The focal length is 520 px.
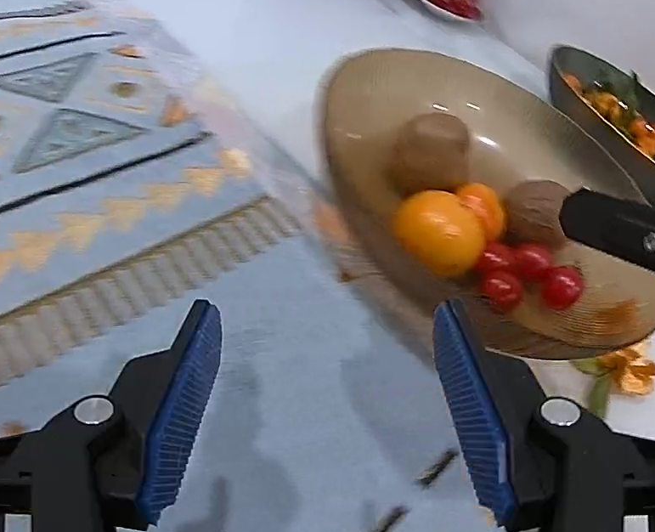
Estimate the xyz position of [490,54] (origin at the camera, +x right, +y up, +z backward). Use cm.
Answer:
(22.4, 28.1, -64.7)

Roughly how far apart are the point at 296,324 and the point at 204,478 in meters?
0.09

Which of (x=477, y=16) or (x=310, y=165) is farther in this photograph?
(x=477, y=16)

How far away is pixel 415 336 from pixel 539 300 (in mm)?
119

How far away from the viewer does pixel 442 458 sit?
9.18 inches

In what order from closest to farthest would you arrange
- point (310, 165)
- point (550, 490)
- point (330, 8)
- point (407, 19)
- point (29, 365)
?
point (550, 490) → point (29, 365) → point (310, 165) → point (330, 8) → point (407, 19)

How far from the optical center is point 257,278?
266 mm

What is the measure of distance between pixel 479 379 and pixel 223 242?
0.656ft

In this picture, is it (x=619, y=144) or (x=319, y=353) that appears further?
(x=619, y=144)

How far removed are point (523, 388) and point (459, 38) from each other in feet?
2.15

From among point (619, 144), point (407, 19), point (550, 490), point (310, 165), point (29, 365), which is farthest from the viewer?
point (407, 19)

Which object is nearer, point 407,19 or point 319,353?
point 319,353

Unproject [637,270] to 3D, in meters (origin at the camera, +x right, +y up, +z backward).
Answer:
(0.222, -0.011, -0.331)

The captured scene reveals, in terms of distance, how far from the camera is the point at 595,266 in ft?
1.18

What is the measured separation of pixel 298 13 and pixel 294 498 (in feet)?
1.59

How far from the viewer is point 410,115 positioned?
0.39 m

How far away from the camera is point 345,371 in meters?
0.25

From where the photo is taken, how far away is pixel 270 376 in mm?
235

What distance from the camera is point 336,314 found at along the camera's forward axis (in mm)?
267

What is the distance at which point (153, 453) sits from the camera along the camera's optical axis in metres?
0.07

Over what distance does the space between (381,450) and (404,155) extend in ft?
0.67

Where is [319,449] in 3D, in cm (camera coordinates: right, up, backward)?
(-0.4, -8.0, -21.9)

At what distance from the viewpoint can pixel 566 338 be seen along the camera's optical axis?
31.5 cm
